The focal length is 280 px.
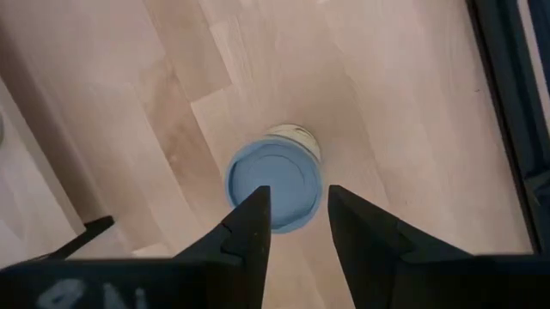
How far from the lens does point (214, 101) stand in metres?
0.26

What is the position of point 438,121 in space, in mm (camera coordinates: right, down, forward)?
(139, -28, 235)

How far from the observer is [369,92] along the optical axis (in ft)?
0.78

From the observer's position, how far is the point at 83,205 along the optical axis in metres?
0.31

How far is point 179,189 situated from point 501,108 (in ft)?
0.99

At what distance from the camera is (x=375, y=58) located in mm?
231

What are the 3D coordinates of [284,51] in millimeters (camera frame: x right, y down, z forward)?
(8, -90, 240)

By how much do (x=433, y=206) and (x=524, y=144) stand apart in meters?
0.08

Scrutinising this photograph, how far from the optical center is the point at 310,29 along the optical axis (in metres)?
0.23

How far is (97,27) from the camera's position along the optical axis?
261mm

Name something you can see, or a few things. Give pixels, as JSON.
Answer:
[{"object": "blue-topped soup can", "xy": [273, 184]}]

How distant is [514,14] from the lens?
0.20 meters

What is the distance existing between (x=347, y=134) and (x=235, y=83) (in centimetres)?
11.2

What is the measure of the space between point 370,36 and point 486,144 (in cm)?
13.5

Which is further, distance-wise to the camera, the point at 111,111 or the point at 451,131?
the point at 111,111

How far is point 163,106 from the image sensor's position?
270mm

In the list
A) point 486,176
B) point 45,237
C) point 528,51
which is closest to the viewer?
point 528,51

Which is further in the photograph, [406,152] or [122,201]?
[122,201]
